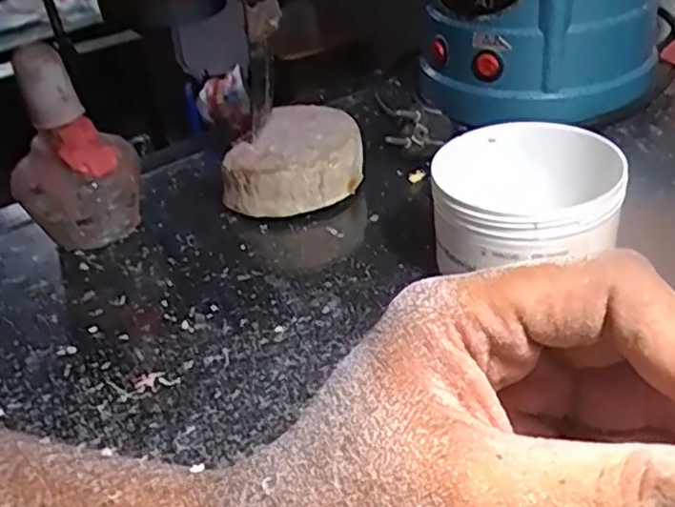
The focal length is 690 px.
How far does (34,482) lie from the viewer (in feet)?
0.664

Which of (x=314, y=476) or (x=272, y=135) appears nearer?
(x=314, y=476)

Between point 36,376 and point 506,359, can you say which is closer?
point 506,359

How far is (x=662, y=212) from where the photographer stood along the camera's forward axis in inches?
15.16

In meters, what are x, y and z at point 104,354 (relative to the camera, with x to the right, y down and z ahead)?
(-0.119, 0.052, 0.352)

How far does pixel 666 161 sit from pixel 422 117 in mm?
157

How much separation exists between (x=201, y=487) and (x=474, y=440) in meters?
0.079

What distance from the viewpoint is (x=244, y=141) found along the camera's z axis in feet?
1.461

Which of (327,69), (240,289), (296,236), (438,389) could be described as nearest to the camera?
(438,389)

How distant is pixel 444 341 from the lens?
161 mm

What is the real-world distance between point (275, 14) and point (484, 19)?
0.145 meters

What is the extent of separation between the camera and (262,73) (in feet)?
1.369

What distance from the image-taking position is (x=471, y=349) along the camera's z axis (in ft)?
0.531

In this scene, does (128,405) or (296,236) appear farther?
(296,236)

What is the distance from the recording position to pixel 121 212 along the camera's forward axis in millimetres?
436

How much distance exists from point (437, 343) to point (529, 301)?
0.023m

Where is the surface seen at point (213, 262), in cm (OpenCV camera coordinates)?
(-7.3, 0.5, 40.6)

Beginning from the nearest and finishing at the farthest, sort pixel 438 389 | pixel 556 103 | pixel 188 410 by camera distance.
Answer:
pixel 438 389, pixel 188 410, pixel 556 103

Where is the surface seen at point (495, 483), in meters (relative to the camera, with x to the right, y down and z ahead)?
(0.033, 0.048, 0.145)

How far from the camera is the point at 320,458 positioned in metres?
0.164

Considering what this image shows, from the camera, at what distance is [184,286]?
0.392 meters

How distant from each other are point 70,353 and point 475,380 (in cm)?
25.9

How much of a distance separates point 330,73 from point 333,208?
51.8 cm
